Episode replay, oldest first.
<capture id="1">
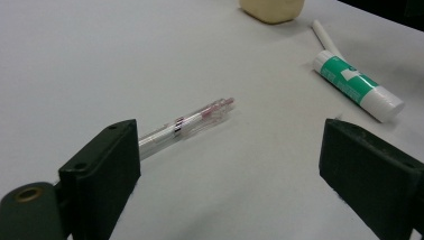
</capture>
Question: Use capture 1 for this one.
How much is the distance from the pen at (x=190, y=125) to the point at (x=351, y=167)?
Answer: 13.2 centimetres.

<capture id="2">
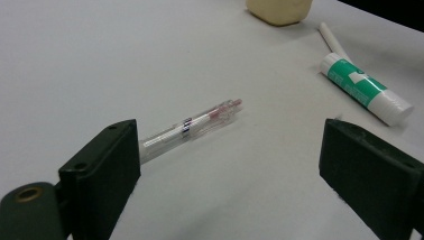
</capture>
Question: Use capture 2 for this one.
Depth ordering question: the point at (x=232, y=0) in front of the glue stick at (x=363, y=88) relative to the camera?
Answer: No.

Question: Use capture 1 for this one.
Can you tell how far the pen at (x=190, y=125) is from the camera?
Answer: 19.6 centimetres.

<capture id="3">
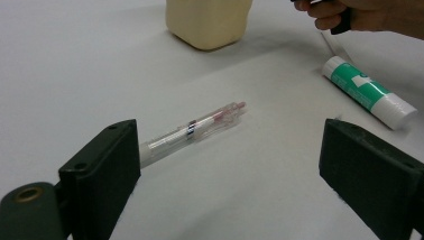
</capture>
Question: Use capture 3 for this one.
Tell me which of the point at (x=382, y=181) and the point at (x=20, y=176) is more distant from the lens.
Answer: The point at (x=20, y=176).

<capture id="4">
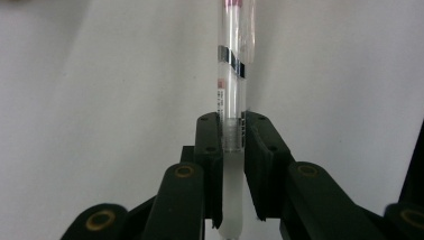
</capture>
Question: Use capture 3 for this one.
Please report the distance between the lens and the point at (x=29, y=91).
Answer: 20.0 centimetres.

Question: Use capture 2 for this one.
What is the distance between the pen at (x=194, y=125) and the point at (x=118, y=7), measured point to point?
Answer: 25.5 centimetres.

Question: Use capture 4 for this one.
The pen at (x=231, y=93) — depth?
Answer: 8.6 centimetres.

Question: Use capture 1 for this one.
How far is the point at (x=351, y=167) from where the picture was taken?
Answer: 8.1 centimetres.

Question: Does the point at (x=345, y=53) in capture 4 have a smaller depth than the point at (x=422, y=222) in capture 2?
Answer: No.

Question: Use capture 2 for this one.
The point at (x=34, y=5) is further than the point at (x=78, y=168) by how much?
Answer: 24.8 centimetres.

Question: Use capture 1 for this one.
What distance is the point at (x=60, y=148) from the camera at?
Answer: 16.3 centimetres.

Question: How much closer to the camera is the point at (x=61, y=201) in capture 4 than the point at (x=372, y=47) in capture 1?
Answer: 21.7 centimetres.

